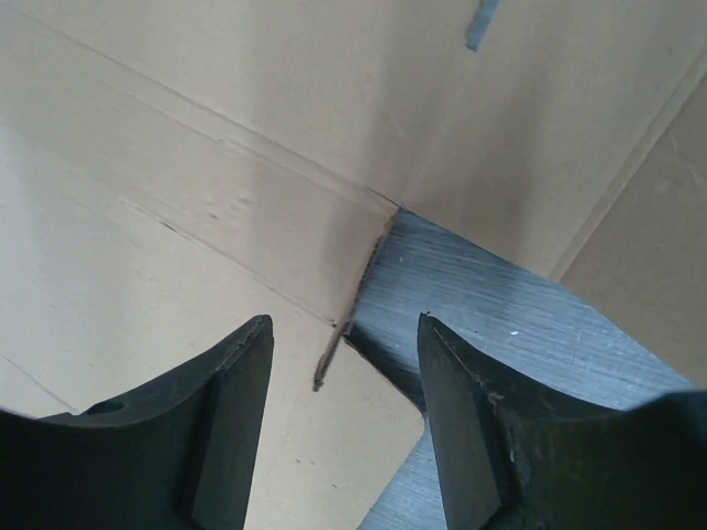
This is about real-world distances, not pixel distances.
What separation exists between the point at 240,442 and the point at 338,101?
0.128 metres

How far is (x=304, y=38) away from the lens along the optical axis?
167 mm

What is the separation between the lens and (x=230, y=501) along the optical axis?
0.097 metres

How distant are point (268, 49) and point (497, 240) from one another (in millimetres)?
118

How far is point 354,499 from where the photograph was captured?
23.2cm

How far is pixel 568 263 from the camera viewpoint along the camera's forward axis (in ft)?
0.513

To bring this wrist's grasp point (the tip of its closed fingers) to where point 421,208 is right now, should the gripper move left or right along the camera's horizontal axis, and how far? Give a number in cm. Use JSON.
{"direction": "right", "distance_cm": 3.1}

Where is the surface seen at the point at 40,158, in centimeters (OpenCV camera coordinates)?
(-17.5, -6.4, 24.4)

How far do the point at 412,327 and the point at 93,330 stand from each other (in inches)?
8.22

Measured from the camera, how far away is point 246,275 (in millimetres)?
214

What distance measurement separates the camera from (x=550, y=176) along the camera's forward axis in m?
0.150

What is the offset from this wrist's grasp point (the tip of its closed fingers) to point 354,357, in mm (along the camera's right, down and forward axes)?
(5, 23, 55)

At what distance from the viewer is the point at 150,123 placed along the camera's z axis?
0.680ft

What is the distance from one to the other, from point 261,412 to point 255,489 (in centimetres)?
16.1

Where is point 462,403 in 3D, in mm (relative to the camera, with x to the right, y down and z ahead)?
(24, 28, 89)

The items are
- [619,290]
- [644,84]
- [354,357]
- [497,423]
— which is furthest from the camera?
[354,357]

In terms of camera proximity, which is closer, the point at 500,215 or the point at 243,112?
the point at 500,215

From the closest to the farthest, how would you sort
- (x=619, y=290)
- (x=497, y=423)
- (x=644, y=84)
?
(x=497, y=423)
(x=644, y=84)
(x=619, y=290)

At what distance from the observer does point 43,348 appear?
302 mm

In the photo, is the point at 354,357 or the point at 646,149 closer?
the point at 646,149

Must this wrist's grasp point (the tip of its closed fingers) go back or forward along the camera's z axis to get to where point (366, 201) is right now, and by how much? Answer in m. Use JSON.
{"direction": "forward", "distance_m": 0.029}

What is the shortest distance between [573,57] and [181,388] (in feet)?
0.486

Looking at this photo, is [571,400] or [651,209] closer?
[571,400]

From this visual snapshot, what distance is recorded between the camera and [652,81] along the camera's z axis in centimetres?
13.1

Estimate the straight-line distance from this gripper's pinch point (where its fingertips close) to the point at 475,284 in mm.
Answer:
59

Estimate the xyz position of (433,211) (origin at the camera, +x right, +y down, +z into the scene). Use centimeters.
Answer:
(3.3, -2.3, 16.9)

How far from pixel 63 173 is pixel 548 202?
0.816 ft
